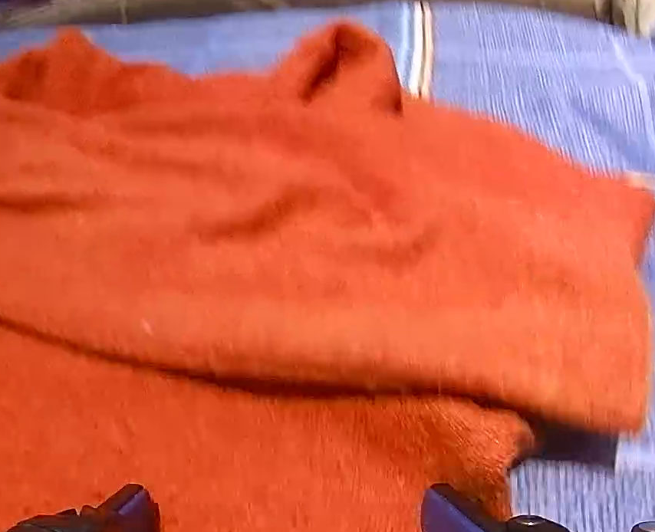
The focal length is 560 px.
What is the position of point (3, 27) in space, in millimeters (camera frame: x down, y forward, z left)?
(-442, 828, 549)

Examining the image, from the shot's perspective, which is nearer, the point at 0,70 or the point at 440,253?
the point at 440,253

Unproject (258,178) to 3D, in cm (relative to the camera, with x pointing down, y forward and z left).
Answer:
(-4.0, 25.8, 3.1)

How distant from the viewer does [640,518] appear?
5.73 inches

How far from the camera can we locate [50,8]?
82.0cm

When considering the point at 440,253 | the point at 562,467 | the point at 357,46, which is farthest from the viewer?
the point at 357,46

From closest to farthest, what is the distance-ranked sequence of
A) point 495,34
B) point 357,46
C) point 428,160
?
point 428,160
point 357,46
point 495,34

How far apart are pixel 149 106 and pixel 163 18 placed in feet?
2.047

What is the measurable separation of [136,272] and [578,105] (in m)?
0.284

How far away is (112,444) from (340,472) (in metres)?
0.072

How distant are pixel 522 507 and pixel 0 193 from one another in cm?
27.4

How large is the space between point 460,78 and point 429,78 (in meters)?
0.021

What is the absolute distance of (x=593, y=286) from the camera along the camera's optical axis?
0.175m

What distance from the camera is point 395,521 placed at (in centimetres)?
14.4

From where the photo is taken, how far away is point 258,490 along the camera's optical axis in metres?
0.152

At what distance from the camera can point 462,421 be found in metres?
0.150

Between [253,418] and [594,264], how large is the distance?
125mm

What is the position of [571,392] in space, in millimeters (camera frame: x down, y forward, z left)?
(33, 146, -68)

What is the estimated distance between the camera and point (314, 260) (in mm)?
216

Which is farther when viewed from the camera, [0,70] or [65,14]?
[65,14]

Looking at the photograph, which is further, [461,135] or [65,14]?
[65,14]

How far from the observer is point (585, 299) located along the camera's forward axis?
17.2 centimetres

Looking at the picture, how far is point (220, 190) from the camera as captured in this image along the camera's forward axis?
255mm
